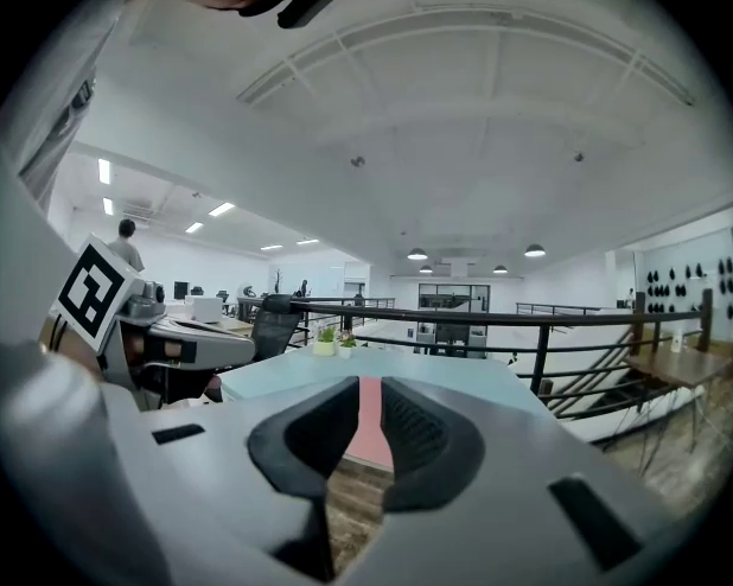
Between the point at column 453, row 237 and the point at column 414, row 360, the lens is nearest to the point at column 414, row 360.
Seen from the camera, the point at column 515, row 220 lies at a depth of 361cm.
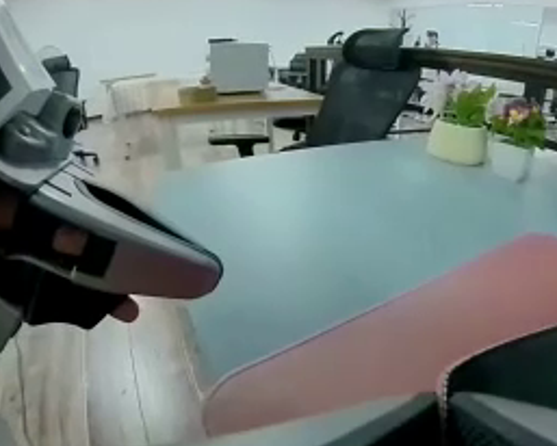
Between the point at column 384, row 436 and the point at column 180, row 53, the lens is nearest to the point at column 384, row 436.
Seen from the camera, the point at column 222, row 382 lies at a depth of 21cm.
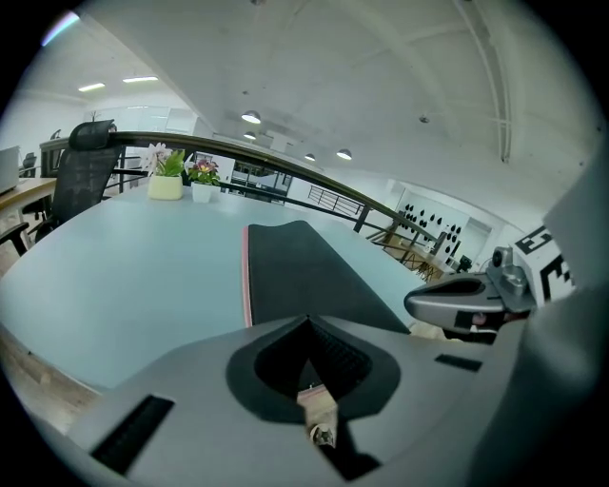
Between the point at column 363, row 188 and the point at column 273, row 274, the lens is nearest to the point at column 273, row 274.
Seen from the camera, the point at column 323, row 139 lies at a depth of 497cm.
